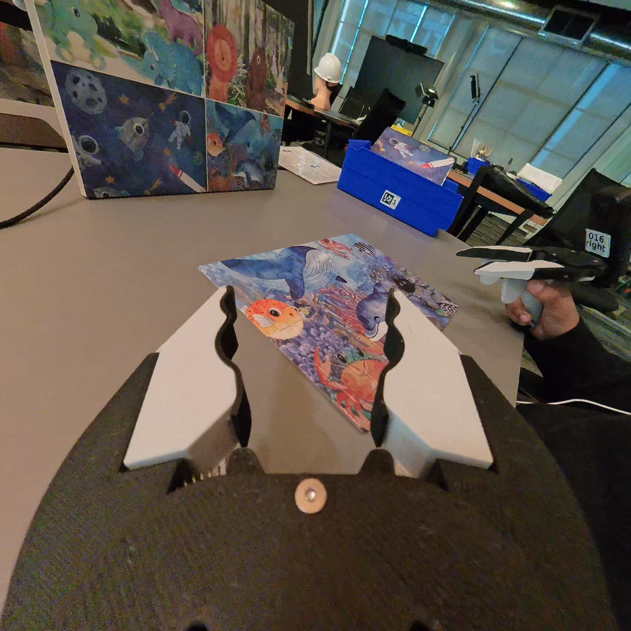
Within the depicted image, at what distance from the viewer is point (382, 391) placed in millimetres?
79

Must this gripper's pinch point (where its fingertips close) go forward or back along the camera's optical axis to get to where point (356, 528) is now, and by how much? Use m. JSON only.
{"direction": "back", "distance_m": 0.106}

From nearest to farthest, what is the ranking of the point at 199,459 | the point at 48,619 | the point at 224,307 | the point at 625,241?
the point at 48,619 → the point at 199,459 → the point at 224,307 → the point at 625,241

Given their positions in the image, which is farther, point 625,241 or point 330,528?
point 625,241

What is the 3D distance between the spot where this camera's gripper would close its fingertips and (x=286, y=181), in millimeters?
489

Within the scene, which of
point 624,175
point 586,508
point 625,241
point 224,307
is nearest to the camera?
point 224,307

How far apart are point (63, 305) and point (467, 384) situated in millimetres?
246

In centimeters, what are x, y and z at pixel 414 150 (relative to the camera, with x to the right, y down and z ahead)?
(28.0, -46.5, 74.6)

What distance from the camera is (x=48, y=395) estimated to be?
0.144 meters

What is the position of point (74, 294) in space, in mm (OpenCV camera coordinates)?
(-176, -15, 194)

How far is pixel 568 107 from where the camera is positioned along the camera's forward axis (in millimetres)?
4891

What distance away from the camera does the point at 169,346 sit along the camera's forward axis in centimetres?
9.3

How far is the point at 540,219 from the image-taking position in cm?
145.9

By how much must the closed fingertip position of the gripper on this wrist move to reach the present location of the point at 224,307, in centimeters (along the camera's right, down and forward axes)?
(-4.0, 1.1, -3.6)

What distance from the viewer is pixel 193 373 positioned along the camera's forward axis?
82 mm

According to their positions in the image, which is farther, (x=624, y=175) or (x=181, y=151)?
(x=624, y=175)

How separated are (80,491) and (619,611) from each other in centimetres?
26.2

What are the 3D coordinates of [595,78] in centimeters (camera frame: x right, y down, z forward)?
(482.4, -408.6, 456.9)

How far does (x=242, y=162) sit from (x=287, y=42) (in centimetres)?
17.2

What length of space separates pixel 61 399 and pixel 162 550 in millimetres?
152

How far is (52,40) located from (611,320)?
5.325 metres

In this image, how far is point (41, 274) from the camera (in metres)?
0.196

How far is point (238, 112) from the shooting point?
1.223 feet

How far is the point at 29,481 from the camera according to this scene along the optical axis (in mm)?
118

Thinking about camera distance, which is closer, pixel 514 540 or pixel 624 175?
pixel 514 540

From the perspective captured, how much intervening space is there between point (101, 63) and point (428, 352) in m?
0.369

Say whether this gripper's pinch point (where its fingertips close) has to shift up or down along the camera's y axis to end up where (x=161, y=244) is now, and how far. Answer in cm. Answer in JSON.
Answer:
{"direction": "up", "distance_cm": 5.7}
